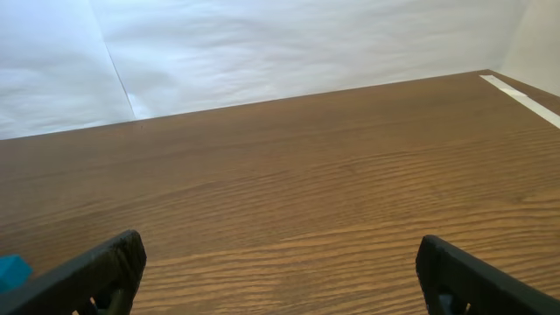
What side-to-side motion aligns the claw with the blue cube? Give it in m. Maybe 0.273 metres left.
Along the gripper's forward direction, how far do the fingertips have left to the blue cube? Give it in m. 0.091 metres in the pointing direction.
